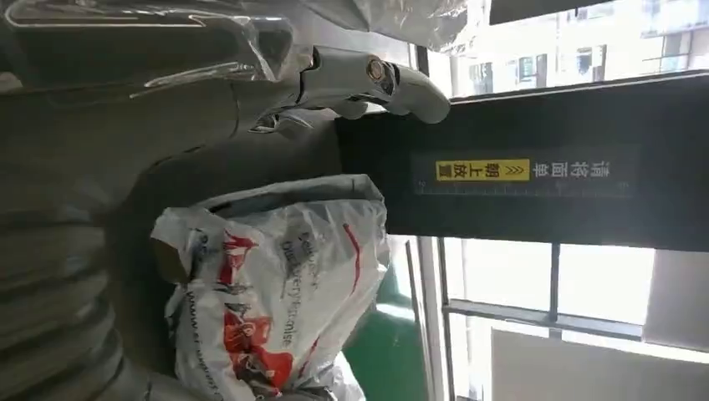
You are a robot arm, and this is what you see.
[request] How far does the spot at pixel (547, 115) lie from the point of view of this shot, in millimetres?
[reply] The camera is 335 millimetres from the spot at pixel (547, 115).
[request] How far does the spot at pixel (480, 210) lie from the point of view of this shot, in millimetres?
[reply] The camera is 390 millimetres from the spot at pixel (480, 210).
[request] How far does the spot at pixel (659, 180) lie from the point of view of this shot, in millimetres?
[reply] The camera is 313 millimetres from the spot at pixel (659, 180).
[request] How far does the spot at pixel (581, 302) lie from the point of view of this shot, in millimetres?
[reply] The camera is 2814 millimetres from the spot at pixel (581, 302).
